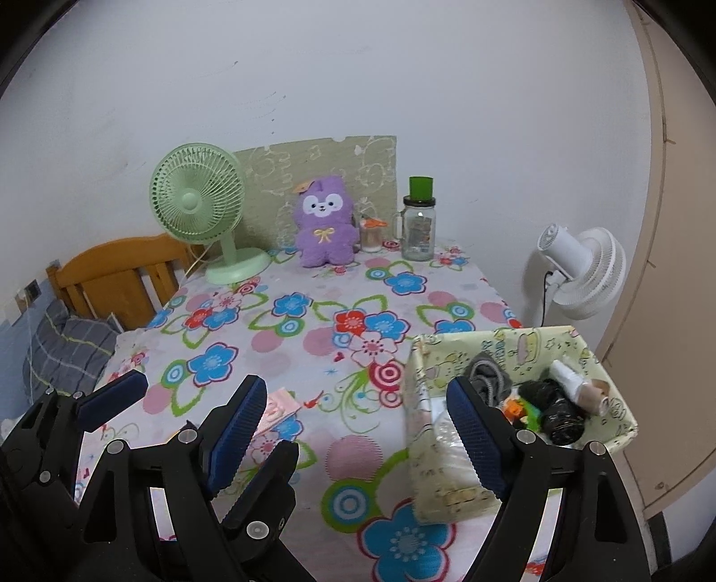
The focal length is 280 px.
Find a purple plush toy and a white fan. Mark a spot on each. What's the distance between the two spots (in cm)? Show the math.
Purple plush toy: pixel (326, 237), depth: about 58.2 cm
White fan: pixel (587, 277), depth: about 53.8 cm
Offset across the image: about 68.3 cm
Depth offset = 58.2 - 53.8 = 4.4 cm
Distance = sqrt(offset across the image^2 + depth offset^2) = sqrt(68.3^2 + 4.4^2) = 68.4 cm
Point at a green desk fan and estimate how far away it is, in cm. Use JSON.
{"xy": [197, 189], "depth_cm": 41.7}
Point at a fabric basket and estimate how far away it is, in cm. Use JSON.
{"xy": [438, 358], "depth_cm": 25.8}
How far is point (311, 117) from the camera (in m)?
0.55
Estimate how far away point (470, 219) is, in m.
0.70
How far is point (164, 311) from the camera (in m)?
0.49
